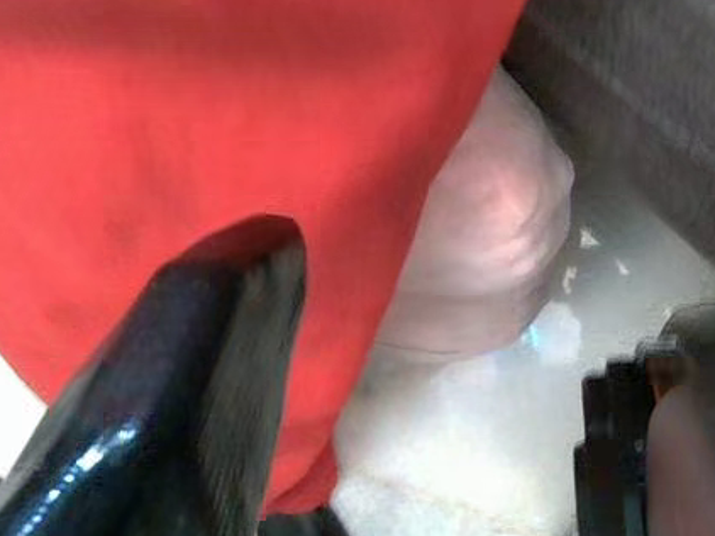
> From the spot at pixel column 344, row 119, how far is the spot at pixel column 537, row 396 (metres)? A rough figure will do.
0.41 m
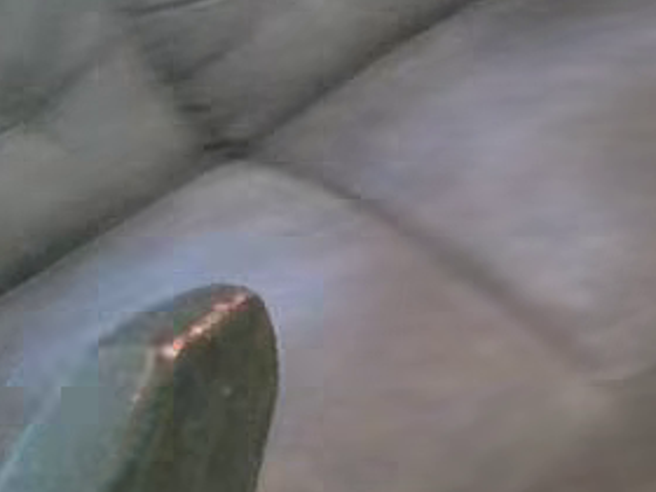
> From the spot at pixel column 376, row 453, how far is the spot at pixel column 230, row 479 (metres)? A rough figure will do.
0.52 m
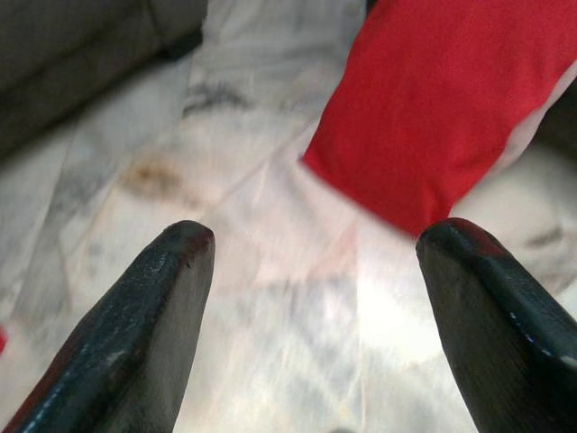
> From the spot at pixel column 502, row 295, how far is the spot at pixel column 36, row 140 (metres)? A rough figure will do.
1.15 m
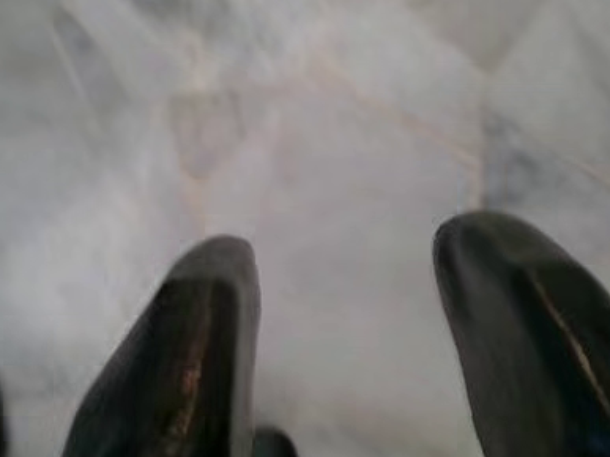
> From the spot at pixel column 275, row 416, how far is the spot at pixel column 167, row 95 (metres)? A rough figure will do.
0.35 m
